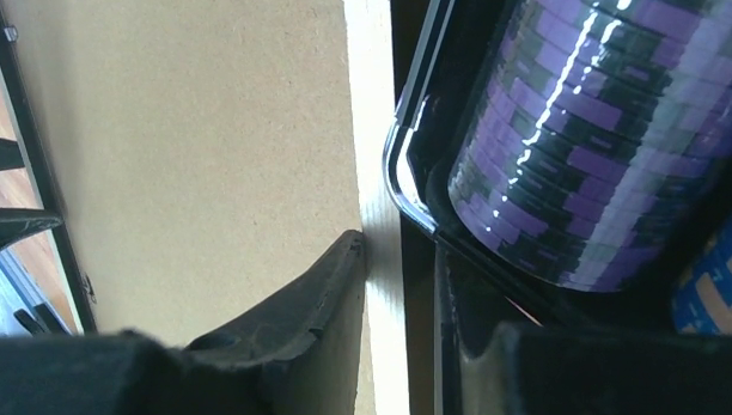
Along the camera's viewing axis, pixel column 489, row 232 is 0.08 m out.
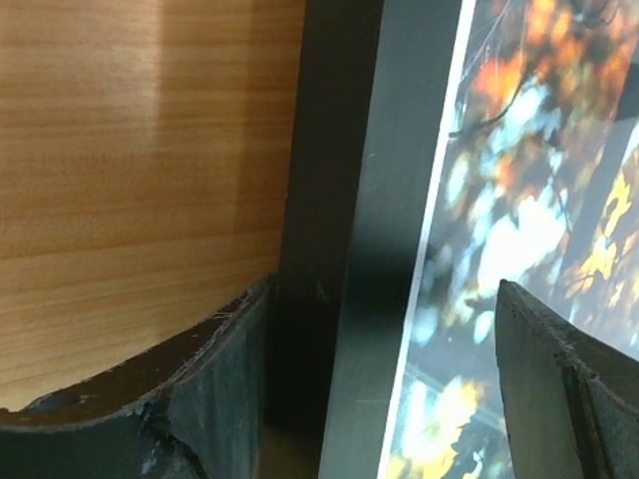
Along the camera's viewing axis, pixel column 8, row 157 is 0.11 m out.
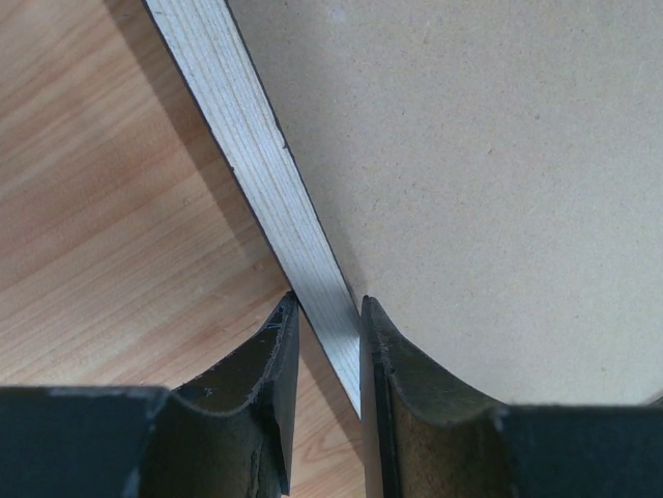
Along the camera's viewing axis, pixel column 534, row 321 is 0.20 m out.
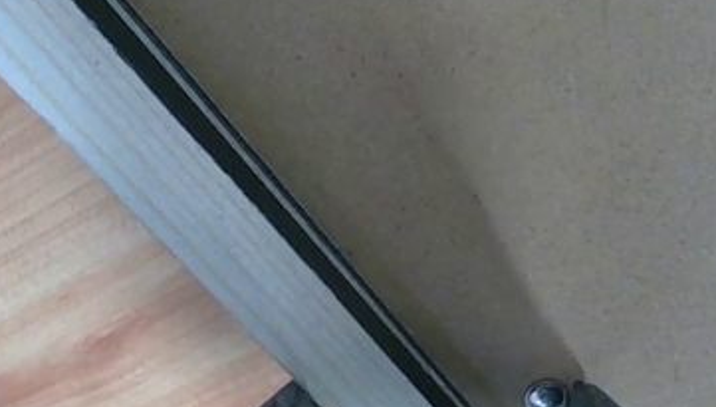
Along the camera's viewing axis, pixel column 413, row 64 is 0.12 m out.
